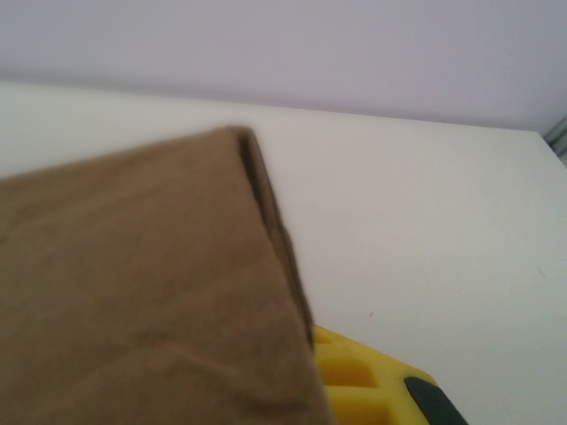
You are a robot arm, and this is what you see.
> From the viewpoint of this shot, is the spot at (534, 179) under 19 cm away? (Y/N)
N
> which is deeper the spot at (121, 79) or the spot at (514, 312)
the spot at (121, 79)
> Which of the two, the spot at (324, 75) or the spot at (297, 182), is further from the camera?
the spot at (324, 75)
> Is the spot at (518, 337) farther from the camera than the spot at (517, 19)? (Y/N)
N
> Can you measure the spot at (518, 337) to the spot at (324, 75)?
34.1 cm
